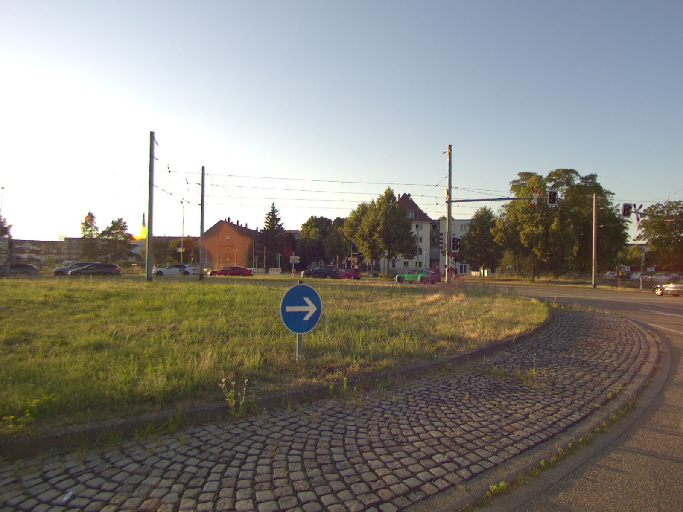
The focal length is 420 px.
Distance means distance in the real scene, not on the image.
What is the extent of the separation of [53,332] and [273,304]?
3.69m

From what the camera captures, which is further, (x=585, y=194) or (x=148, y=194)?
(x=585, y=194)

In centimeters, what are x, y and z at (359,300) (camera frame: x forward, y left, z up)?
(1317, -56, -134)

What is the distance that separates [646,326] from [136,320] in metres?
11.5

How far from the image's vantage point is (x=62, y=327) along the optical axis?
22.9 ft

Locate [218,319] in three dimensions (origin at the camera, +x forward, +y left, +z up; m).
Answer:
(7.28, 2.12, -1.05)

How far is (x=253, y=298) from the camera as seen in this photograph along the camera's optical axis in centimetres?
1138

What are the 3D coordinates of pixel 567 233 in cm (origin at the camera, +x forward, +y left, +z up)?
(4750, -2581, 245)

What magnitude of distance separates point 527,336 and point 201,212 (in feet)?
98.2

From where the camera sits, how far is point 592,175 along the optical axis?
50.2 metres

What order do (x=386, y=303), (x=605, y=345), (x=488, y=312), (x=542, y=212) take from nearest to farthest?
(x=605, y=345) < (x=488, y=312) < (x=386, y=303) < (x=542, y=212)

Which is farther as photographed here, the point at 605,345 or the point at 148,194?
the point at 148,194

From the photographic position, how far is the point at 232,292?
1268cm

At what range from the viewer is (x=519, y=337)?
7.76 m

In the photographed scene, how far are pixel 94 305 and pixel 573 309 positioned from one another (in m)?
13.3

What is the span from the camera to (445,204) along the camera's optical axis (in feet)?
85.8

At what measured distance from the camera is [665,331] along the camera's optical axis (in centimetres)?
948

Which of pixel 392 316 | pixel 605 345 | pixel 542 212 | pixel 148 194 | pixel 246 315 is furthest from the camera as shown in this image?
pixel 542 212

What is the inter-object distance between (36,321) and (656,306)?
64.5ft

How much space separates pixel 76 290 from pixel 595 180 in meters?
54.6

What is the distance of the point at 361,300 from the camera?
1298cm

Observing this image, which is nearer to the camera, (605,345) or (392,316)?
(605,345)

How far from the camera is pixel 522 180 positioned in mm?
52915
